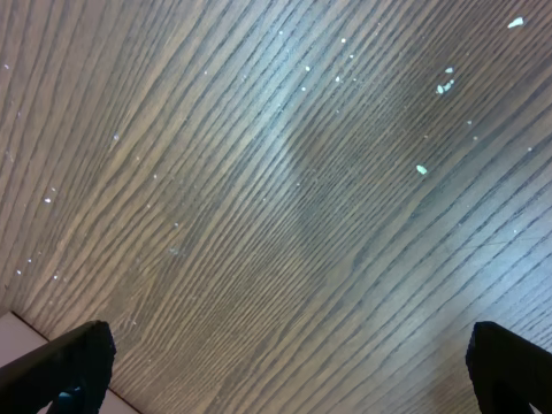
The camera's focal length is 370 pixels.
From the lens, the surface at (344,299) is about 9.7 inches away.
The photo places the surface at (395,52) at a depth of 7.5 inches.
The camera depth at the surface at (289,135) is 8.5 inches.
A straight line from the surface at (382,62) to the surface at (289,135) would be 2.5 inches long.
The 3D distance between the surface at (344,299) and the surface at (359,174) comes to 3.4 inches.
